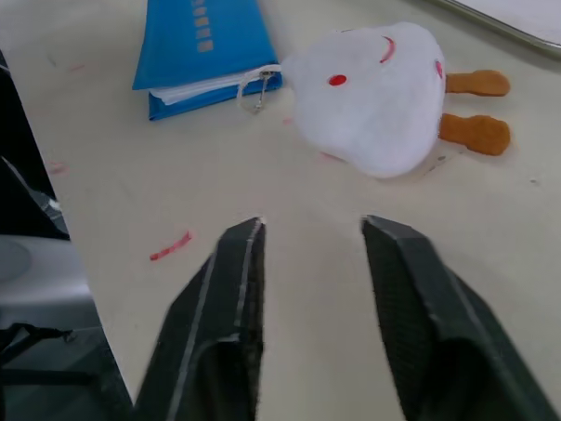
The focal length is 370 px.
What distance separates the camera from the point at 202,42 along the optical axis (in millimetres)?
240

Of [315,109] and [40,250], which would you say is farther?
[40,250]

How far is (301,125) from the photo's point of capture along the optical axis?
170 mm

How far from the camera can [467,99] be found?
0.20 meters

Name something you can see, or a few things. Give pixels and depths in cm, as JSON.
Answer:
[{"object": "white plush toy", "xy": [376, 96], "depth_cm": 15.7}, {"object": "pack", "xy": [203, 41], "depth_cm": 24.1}]

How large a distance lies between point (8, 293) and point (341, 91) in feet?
1.19

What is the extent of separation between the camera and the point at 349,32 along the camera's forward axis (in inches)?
7.06

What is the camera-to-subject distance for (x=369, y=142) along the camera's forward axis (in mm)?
158

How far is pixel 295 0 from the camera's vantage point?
0.30 meters

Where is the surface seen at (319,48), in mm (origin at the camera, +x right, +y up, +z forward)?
(19, 80, 179)

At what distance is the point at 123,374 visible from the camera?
0.13m

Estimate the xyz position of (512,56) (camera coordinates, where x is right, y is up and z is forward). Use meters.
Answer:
(0.135, 0.090, 0.212)

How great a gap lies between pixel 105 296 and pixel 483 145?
7.09 inches

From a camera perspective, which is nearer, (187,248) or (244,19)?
(187,248)

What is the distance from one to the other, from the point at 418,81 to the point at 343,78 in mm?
32

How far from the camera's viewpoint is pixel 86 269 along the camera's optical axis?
16.7 centimetres

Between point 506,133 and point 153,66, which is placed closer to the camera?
point 506,133

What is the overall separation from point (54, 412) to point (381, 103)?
975mm
